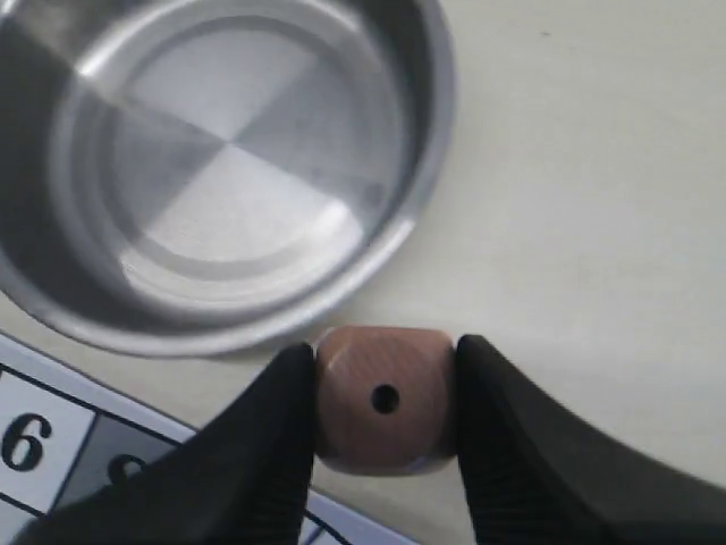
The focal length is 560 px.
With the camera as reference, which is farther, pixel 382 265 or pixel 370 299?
pixel 370 299

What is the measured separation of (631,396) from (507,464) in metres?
0.17

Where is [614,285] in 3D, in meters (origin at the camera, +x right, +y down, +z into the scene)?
(0.099, 0.014, 0.222)

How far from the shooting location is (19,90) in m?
0.22

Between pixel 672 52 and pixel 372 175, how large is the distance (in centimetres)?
13.5

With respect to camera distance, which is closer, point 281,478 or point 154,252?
point 281,478

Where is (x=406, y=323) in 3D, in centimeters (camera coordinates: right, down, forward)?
(1.8, 2.9, 22.5)

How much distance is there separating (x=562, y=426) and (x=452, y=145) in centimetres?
17.1

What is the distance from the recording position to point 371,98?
0.764 feet

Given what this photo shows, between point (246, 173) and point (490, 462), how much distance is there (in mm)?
190

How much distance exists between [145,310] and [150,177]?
0.189ft

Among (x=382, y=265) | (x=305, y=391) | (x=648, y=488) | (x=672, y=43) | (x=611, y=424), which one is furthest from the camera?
(x=672, y=43)

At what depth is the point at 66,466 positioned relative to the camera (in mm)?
226

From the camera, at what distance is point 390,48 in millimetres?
223

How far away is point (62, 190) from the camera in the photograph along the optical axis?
233 millimetres

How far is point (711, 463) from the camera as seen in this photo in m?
0.21

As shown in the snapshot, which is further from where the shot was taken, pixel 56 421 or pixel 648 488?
pixel 56 421

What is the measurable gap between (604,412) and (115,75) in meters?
0.24

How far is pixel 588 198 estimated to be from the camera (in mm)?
228

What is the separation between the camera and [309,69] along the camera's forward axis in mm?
240

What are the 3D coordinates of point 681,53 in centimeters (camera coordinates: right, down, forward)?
(13.3, -8.2, 23.4)

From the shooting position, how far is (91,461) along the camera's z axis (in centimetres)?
22.5

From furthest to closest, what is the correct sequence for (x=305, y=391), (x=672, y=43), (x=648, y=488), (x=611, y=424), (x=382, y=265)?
(x=672, y=43)
(x=611, y=424)
(x=382, y=265)
(x=305, y=391)
(x=648, y=488)
